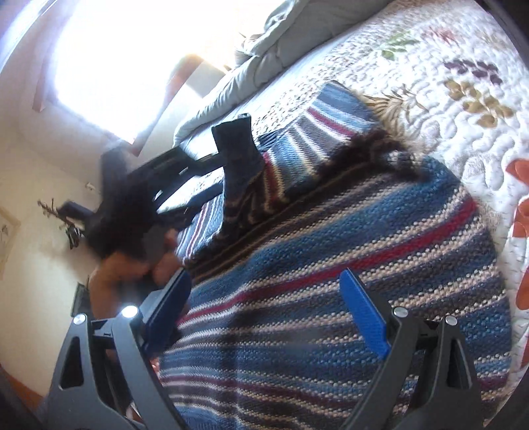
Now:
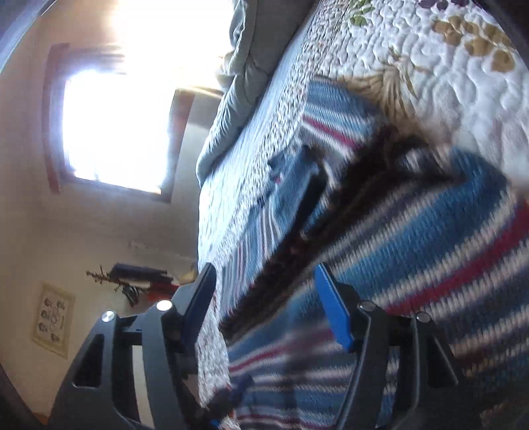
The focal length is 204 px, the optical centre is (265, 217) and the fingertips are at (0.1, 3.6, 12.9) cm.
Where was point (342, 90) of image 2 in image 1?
[353, 97]
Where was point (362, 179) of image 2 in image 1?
[347, 164]
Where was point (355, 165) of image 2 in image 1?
[349, 149]
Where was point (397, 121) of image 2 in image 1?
[389, 132]
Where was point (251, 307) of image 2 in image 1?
[207, 259]
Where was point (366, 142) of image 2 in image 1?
[362, 136]
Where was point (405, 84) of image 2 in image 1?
[404, 112]
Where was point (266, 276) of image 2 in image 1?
[235, 230]
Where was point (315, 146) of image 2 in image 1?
[312, 133]
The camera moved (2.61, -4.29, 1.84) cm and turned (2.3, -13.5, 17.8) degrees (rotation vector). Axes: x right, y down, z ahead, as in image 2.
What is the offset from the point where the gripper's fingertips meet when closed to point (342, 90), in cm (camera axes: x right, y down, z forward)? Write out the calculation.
Same point in image 1: (353, 97)
Lens distortion: too large to triangulate
Depth by eye ~ 15.6 cm
Right of the camera ~ 7.2 cm
Down from the camera ~ -12.1 cm
Offset = (right, down, depth) - fingertips = (7.2, -12.1, 15.6) - (0.1, 3.6, 12.9) = (7.1, -15.7, 2.7) cm
Between the fingers? no
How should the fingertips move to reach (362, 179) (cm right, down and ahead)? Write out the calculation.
Same point in image 1: (347, 164)
Lens distortion: too large to triangulate
Depth by eye ~ 13.9 cm
Right of the camera ~ 7.3 cm
Down from the camera ~ -2.9 cm
Offset = (right, down, depth) - fingertips = (7.3, -2.9, 13.9) - (0.1, 3.6, 12.9) = (7.2, -6.5, 1.0) cm
Between the fingers? no
